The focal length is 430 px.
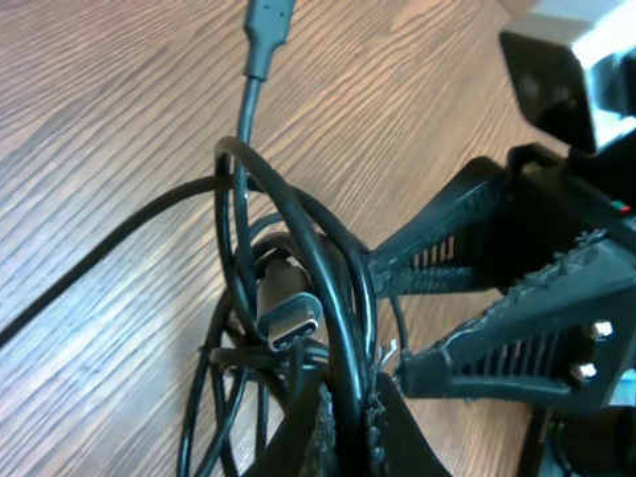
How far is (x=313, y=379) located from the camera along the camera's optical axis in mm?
86

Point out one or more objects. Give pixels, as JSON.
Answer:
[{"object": "cables", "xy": [286, 318]}]

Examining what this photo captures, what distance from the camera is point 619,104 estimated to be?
0.120 metres

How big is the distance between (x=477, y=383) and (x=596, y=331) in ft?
0.133

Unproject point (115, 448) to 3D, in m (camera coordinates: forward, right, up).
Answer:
(0.274, -0.123, -0.129)

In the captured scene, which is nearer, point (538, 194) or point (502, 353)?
point (502, 353)

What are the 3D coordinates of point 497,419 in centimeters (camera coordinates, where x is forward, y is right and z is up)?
(39.0, 16.9, -17.1)

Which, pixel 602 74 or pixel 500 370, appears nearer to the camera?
pixel 602 74

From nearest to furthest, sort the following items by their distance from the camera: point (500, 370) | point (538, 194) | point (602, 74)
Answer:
point (602, 74) → point (500, 370) → point (538, 194)

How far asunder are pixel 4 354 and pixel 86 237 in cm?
8.3

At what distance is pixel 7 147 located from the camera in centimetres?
30.9

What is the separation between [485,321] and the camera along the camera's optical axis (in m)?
0.129

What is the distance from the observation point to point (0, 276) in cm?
28.2

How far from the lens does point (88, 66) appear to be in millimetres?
350

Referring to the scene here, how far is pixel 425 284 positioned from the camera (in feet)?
0.614

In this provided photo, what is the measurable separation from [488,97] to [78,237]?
1.631 ft

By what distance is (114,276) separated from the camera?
1.004ft

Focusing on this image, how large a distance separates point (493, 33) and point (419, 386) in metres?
0.632
